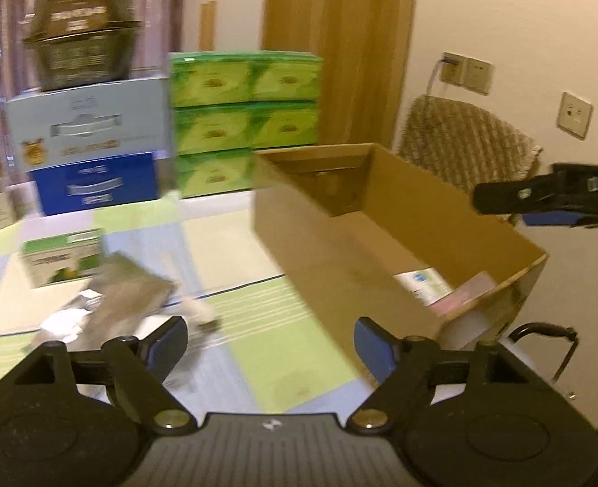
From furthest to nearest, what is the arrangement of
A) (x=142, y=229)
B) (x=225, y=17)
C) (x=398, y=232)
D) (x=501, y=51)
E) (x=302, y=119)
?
(x=225, y=17) → (x=501, y=51) → (x=302, y=119) → (x=398, y=232) → (x=142, y=229)

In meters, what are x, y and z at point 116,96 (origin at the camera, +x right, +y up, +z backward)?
(-0.274, 0.226, -0.430)

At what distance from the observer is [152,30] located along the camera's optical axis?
3.622ft

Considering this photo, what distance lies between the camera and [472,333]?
26.7 centimetres

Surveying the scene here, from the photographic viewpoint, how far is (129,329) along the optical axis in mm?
295

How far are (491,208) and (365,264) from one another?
0.395ft

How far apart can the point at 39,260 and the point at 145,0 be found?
4.141 ft

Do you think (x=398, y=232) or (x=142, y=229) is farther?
(x=398, y=232)

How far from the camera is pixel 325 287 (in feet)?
1.136

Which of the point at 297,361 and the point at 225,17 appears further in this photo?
the point at 225,17

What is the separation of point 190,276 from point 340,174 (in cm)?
27.7

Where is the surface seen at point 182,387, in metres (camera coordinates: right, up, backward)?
(-0.106, -0.134, -0.283)

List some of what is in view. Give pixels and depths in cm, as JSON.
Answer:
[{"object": "dark tub", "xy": [83, 35], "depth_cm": 34.8}, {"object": "small green-and-white carton", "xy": [62, 257], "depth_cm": 34.0}, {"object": "open cardboard box", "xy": [406, 227], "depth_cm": 51.4}, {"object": "blue-and-white carton", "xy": [89, 150], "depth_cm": 45.2}, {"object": "crumpled silvery wrapper", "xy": [62, 325], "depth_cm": 25.3}, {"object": "grey foil pouch", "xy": [125, 300], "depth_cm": 30.8}]

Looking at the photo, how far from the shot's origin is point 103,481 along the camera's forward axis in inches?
1.50

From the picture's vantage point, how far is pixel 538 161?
26.19 inches

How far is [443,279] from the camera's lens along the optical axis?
1.518ft

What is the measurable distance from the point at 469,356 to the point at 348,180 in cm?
47.5

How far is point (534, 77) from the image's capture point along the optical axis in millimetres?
604
